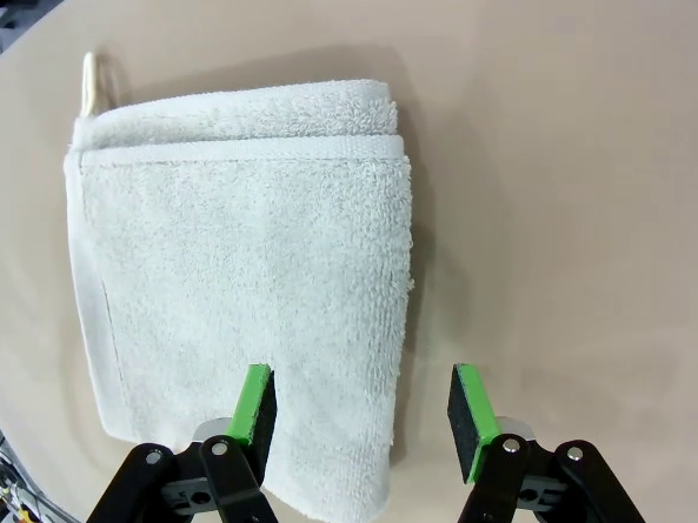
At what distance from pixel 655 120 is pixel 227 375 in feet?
0.660

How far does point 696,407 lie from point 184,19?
0.917 feet

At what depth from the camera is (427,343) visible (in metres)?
0.169

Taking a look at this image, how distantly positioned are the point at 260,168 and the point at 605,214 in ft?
0.396

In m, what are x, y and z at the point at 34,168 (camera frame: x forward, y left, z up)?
(0.220, 0.204, 0.061)

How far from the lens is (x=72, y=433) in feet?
1.138

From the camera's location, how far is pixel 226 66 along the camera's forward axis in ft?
0.506

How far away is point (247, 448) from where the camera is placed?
100 mm

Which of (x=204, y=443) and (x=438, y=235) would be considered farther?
(x=438, y=235)

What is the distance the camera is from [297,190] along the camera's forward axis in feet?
0.467

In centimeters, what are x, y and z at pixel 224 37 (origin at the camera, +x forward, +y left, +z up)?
(15.0, 5.0, 9.0)

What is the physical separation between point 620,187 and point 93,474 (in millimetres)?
520

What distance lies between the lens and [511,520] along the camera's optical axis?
0.072m

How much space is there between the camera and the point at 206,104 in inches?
5.73

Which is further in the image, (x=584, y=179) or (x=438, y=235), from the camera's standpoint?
(x=438, y=235)

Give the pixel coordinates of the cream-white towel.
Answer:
(238, 273)

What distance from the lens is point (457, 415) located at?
125mm

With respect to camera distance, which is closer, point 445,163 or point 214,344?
point 445,163
